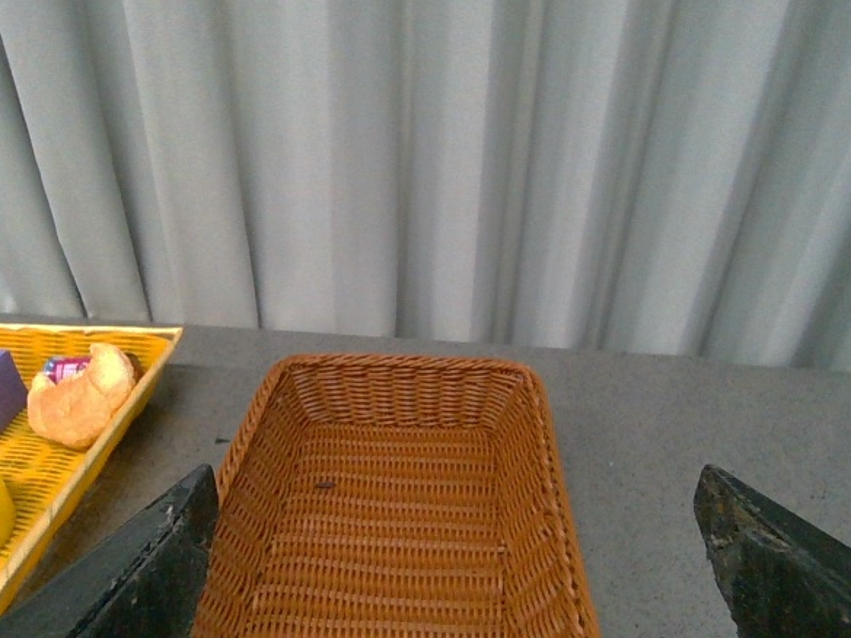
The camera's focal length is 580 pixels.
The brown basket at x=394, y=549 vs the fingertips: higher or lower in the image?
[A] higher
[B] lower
B
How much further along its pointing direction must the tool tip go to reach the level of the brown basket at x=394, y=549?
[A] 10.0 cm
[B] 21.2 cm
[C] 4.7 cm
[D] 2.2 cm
B
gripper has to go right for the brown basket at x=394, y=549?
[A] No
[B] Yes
A
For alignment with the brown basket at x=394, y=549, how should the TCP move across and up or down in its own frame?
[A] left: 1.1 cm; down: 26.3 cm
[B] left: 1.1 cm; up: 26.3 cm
A
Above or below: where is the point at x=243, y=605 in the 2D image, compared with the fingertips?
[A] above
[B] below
B
